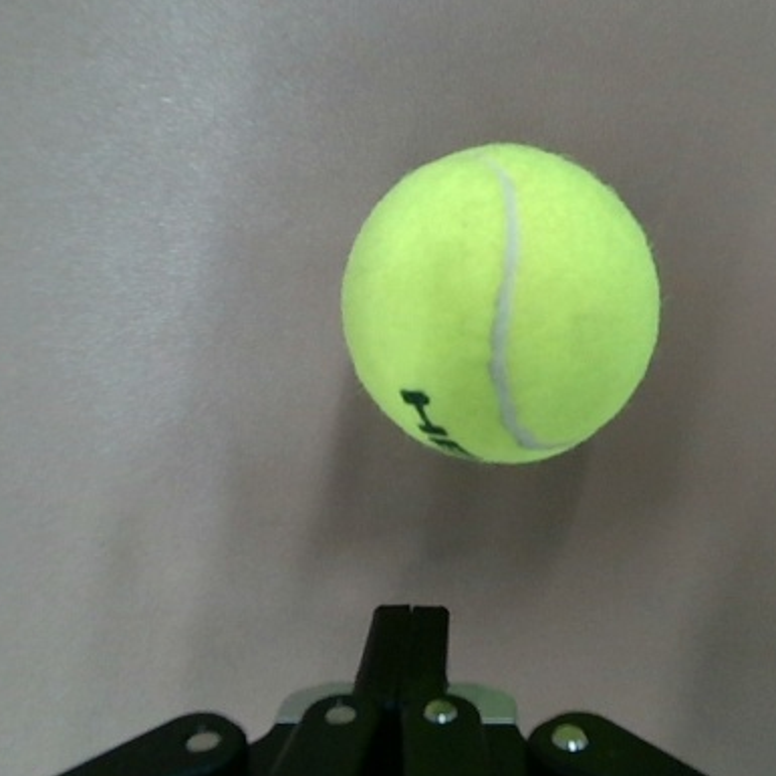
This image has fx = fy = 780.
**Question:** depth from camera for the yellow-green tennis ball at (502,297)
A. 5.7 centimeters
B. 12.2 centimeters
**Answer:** B

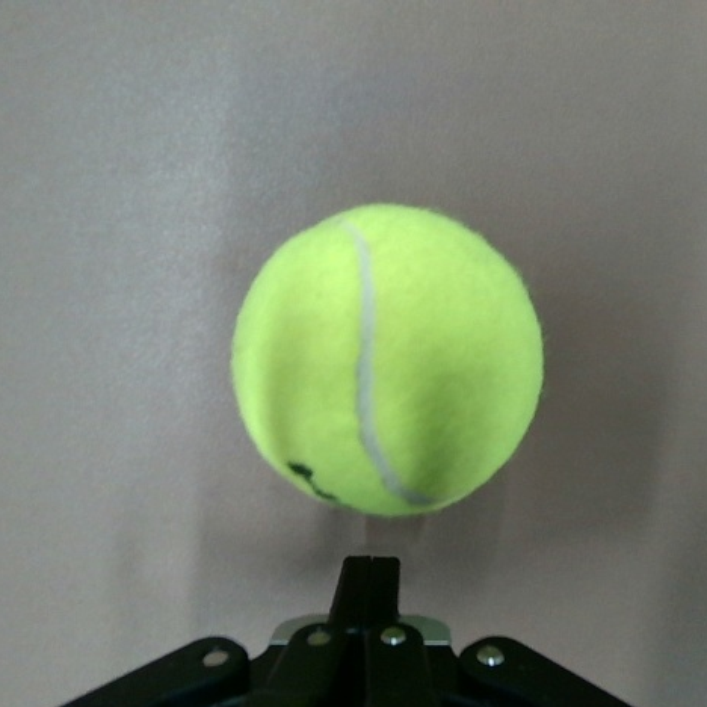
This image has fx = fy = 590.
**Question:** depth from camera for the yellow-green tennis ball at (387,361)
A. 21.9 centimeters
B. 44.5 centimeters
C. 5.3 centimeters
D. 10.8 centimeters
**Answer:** D

